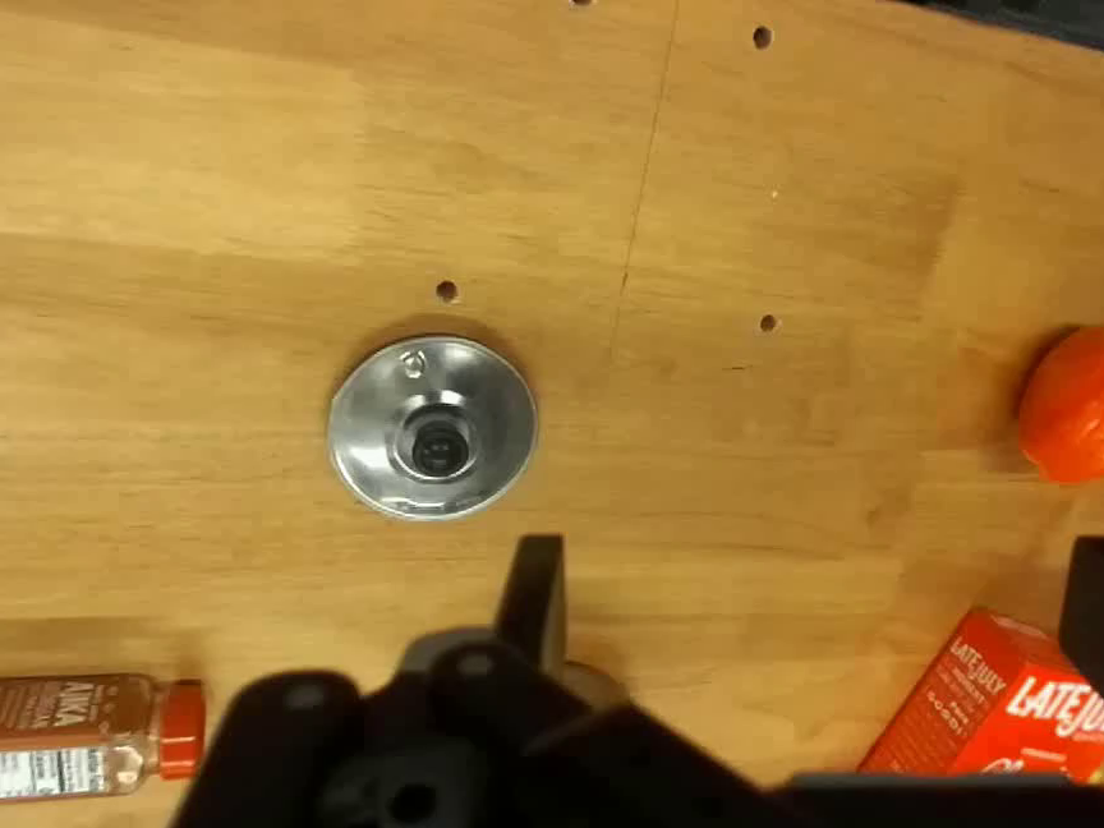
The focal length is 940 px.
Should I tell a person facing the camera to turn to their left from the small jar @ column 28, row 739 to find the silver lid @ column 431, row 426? yes
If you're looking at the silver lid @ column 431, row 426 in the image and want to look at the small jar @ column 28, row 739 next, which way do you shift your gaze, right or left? left
